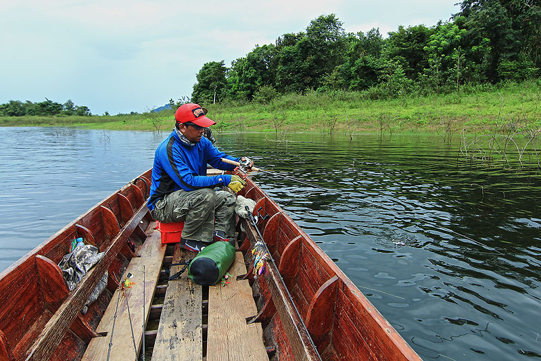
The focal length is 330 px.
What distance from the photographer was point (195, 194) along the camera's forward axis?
12.1 feet

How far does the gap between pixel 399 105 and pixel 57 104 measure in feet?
184

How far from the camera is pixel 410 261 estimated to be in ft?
14.3

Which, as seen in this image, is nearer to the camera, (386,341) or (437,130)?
(386,341)

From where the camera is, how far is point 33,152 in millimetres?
16688

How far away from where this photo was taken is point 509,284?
3766mm

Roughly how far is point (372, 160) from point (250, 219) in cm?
878

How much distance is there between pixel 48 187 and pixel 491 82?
31.0 metres

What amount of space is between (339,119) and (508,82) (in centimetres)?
1307

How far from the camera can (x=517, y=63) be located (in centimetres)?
2600

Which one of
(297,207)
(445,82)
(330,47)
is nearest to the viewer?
(297,207)

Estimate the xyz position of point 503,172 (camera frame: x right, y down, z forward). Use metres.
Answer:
(6.53, -0.24, 9.27)

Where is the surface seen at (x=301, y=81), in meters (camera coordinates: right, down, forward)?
(3.52, -11.32, 37.81)

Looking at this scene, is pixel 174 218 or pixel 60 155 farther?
pixel 60 155

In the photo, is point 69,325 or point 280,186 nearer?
point 69,325

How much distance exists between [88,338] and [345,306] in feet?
6.20

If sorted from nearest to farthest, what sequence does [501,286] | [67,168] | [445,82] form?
[501,286], [67,168], [445,82]

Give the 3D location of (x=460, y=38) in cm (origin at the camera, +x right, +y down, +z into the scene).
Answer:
(1565, -1170, 2720)

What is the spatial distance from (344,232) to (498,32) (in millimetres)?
30199

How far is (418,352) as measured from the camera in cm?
284

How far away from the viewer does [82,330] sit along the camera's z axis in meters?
2.41

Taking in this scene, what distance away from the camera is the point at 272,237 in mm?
3818

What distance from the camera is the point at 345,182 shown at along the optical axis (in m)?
8.63
